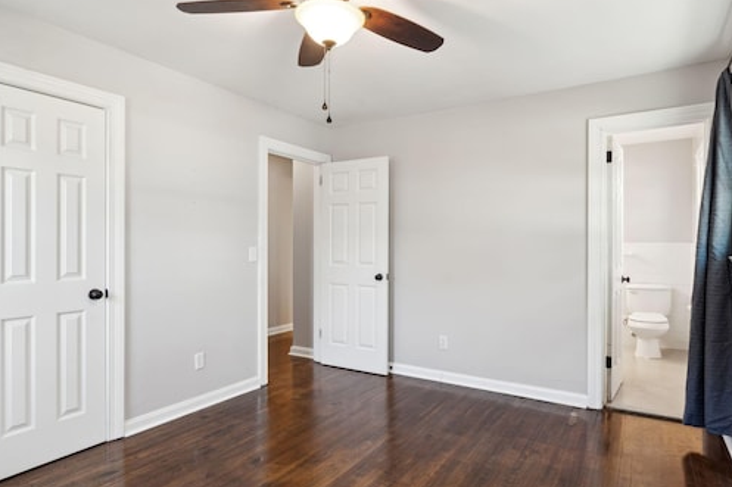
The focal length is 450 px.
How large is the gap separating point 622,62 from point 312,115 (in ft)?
8.45

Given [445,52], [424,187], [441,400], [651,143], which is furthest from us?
[651,143]

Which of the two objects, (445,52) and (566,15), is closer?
(566,15)

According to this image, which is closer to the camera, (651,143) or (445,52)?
(445,52)

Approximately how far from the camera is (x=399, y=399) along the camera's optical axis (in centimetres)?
353

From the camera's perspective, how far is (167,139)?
317 cm

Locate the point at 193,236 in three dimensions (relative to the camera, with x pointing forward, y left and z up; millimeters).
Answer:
(3325, 1255, 52)

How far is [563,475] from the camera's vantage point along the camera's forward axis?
7.63 ft

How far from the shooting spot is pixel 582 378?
3.31 metres

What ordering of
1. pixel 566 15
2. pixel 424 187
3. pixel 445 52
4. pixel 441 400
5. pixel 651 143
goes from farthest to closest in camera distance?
1. pixel 651 143
2. pixel 424 187
3. pixel 441 400
4. pixel 445 52
5. pixel 566 15

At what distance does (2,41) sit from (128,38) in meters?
0.60

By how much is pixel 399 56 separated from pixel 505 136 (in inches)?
50.1

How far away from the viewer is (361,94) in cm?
363

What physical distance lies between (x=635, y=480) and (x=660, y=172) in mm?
4180

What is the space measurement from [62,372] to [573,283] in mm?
3440

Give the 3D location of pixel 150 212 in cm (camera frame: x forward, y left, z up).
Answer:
(307, 144, 21)

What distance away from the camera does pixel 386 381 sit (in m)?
3.98

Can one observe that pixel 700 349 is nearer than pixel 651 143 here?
Yes

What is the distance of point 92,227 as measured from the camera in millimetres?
2745

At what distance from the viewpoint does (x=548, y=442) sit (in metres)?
2.73

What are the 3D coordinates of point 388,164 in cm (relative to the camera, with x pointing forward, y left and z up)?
(416, -21, 74)

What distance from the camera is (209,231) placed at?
344 centimetres

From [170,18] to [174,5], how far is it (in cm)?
16
